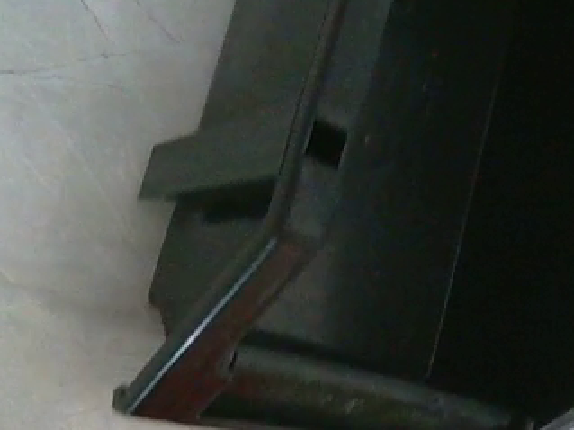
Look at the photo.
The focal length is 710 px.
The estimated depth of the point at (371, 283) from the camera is 0.220 metres.
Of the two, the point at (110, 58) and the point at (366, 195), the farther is the point at (366, 195).
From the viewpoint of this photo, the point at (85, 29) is 0.182 metres away.
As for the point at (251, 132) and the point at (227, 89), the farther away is the point at (227, 89).
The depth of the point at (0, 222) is 0.170 metres.
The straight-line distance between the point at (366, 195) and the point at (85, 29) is 0.089 metres.
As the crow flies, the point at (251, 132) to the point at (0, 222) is 0.069 metres.
